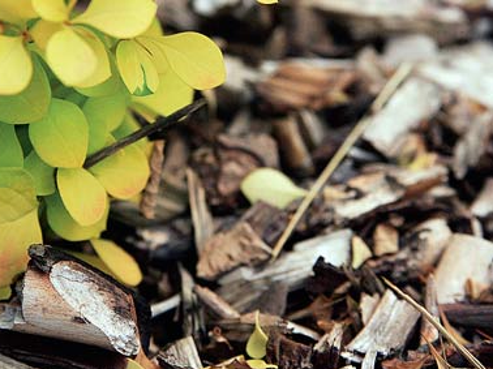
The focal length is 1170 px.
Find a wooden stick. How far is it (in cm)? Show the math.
Position in the image: (343, 151)
Endpoints: (273, 258), (408, 63)
Apparent size = √((408 - 273)² + (258 - 63)²) = 237 px
Physical size ≈ 8.3 cm
Depth = focal length · physical size / apparent size = 1170 · 8.3 / 237 = 41.0 cm
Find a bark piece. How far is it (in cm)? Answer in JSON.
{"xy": [71, 304], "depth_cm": 27.8}
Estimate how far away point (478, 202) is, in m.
0.374
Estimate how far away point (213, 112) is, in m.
0.401
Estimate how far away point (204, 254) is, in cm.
34.3
